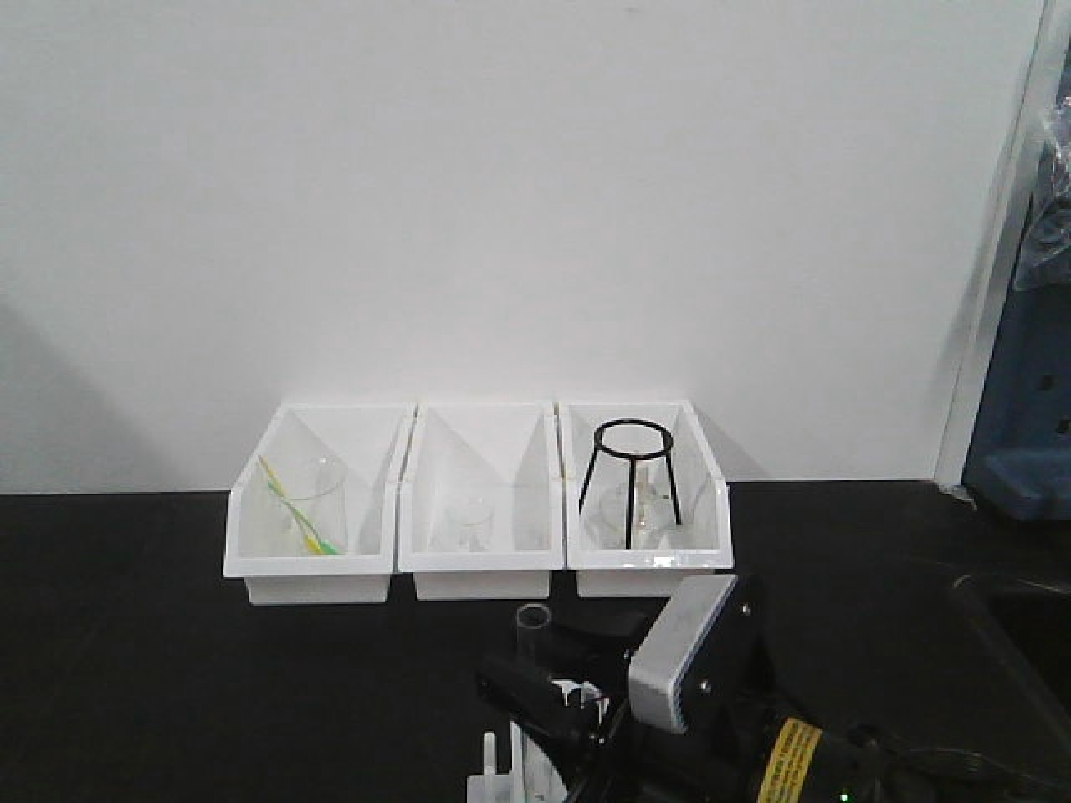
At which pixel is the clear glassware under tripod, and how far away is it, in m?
(603, 517), 0.920 m
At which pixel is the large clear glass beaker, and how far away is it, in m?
(312, 489), 0.957 m
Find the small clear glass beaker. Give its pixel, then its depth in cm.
(474, 516), 91.7 cm
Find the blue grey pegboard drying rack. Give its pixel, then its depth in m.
(1019, 450), 0.955 m
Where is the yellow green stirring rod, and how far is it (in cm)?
(317, 542), 86.2 cm
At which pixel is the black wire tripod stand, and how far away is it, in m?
(635, 440), 0.957 m
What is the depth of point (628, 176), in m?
0.850
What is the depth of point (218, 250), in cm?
87.6
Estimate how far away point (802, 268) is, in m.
0.899
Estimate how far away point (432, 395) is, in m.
0.946
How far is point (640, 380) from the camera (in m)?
0.944
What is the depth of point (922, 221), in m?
0.884
